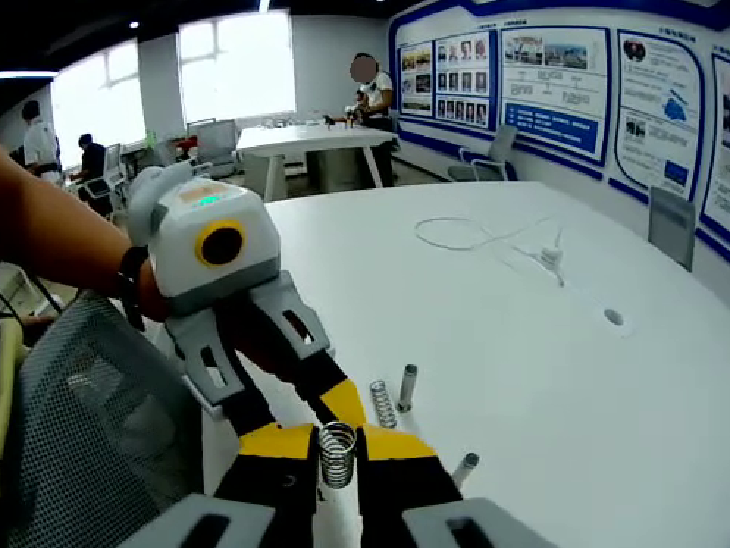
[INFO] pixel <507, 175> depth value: 2.607 m
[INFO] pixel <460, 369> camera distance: 0.326 m
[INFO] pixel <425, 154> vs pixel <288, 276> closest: pixel <288, 276>
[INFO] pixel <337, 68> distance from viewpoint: 3.835 m
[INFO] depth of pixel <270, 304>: 0.179 m
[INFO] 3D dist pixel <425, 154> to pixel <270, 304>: 4.180 m
